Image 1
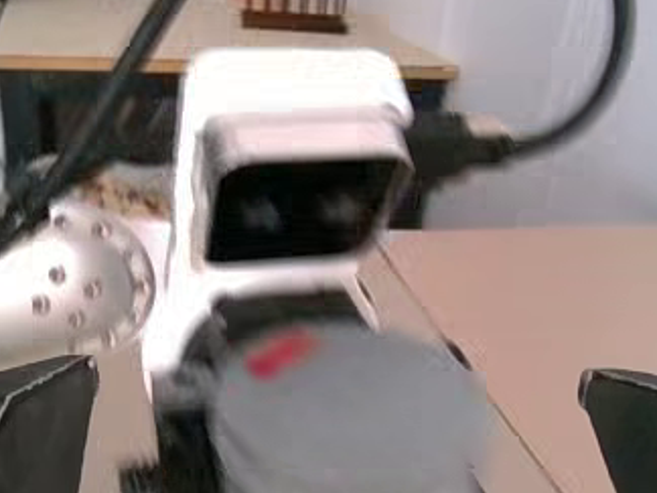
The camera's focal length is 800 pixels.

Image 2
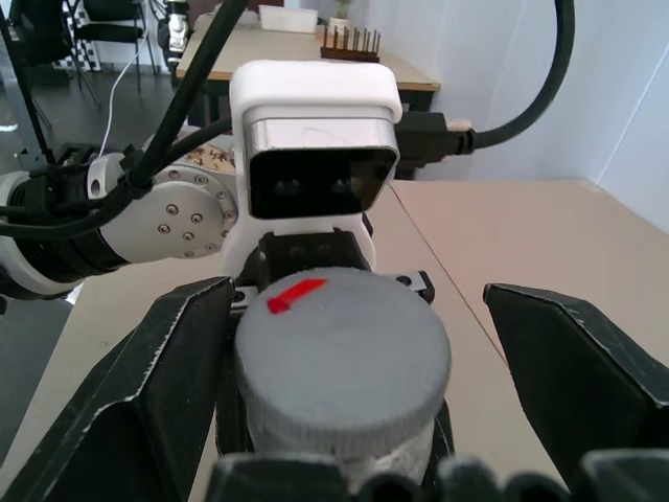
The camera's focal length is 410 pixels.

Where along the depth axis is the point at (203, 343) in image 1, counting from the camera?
17.2 cm
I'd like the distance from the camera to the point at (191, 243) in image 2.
22.5 cm
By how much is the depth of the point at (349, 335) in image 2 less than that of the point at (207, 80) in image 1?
7.7 cm
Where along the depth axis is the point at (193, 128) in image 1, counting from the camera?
16.4 cm
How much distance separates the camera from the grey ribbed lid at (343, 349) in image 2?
8.5 cm
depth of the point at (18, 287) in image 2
23.7 cm
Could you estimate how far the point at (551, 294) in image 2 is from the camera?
8.2 cm
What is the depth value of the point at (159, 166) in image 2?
13.7 cm
